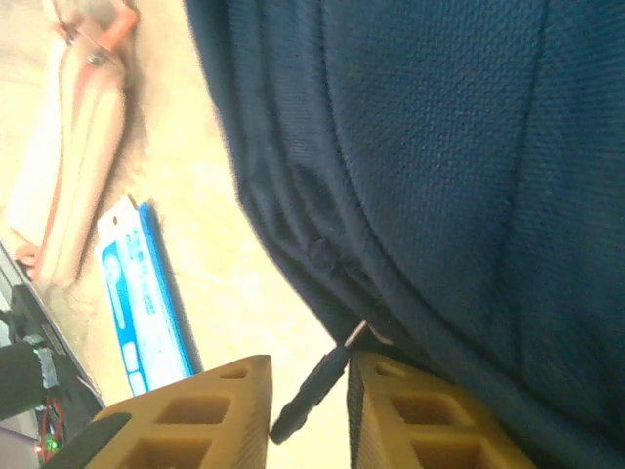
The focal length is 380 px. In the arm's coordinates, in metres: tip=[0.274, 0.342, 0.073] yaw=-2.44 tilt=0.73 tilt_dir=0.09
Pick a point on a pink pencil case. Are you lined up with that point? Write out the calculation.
Pink pencil case: pixel (83, 147)
Spot straight below the gripper: (318, 378)
Gap right in the picture ≈ -0.214 m
Gap up in the picture ≈ 0.084 m
Picture right, in the arm's axes = (cos(yaw), sin(yaw)) = (cos(-2.44), sin(-2.44)) = (-0.764, -0.645)
Picture up, in the arm's axes = (-sin(yaw), cos(yaw)) = (0.645, -0.764)
Move = gap right * picture right + gap up * picture up = -0.214 * (-0.764, -0.645) + 0.084 * (0.645, -0.764) = (0.218, 0.074) m
New position = tip + move = (0.274, 0.342) + (0.218, 0.074) = (0.492, 0.416) m
Distance to move = sqrt(0.218^2 + 0.074^2) = 0.230 m
Lined up (within 0.02 m)? 0.230 >= 0.02, so no
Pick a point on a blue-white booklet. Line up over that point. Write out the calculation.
Blue-white booklet: pixel (146, 293)
Spot straight below the gripper: (318, 378)
Gap right in the picture ≈ -0.177 m
Gap up in the picture ≈ -0.011 m (as if seen from straight overhead; perspective puts the point's pixel above the landing spot)
Picture right, in the arm's axes = (cos(yaw), sin(yaw)) = (cos(-2.44), sin(-2.44)) = (-0.764, -0.645)
Picture up, in the arm's axes = (-sin(yaw), cos(yaw)) = (0.645, -0.764)
Move = gap right * picture right + gap up * picture up = -0.177 * (-0.764, -0.645) + (-0.011) * (0.645, -0.764) = (0.128, 0.123) m
New position = tip + move = (0.274, 0.342) + (0.128, 0.123) = (0.402, 0.465) m
Distance to move = sqrt(0.128^2 + 0.123^2) = 0.178 m
Lined up before the move (within 0.02 m)? 0.178 >= 0.02, so no
